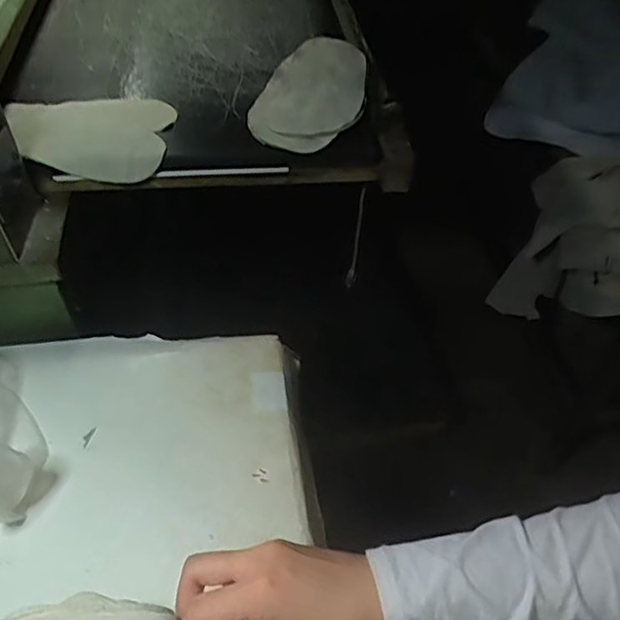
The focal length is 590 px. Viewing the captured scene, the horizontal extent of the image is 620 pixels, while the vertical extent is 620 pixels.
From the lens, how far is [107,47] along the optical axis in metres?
0.885

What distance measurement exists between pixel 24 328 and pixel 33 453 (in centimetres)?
21.2

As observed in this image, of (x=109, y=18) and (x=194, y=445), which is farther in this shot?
(x=109, y=18)

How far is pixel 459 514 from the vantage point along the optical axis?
1757mm

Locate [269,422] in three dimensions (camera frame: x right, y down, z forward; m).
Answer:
(-0.039, 0.110, 0.575)

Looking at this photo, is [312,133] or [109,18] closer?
[312,133]

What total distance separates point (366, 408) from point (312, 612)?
145.7 centimetres

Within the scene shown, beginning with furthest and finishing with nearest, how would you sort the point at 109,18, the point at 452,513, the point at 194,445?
the point at 452,513 → the point at 109,18 → the point at 194,445

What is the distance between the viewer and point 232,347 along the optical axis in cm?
65.3

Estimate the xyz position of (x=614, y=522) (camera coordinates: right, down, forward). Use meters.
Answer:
(0.184, 0.128, 0.357)

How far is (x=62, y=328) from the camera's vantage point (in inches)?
27.86

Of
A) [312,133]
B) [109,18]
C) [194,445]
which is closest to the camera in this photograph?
[194,445]

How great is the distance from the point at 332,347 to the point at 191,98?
1032 millimetres

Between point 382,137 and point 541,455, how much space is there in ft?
3.966

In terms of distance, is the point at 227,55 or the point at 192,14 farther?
the point at 192,14

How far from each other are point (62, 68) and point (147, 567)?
68.2cm

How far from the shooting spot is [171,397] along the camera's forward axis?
59.6 centimetres

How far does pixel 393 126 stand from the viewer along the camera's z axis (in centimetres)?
74.9

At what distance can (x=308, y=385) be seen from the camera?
1.776 m

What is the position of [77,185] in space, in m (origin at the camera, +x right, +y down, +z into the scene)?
(-0.271, -0.145, 0.688)

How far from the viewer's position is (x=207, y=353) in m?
0.640

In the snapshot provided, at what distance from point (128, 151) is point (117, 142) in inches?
0.89

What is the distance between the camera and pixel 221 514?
1.679 feet
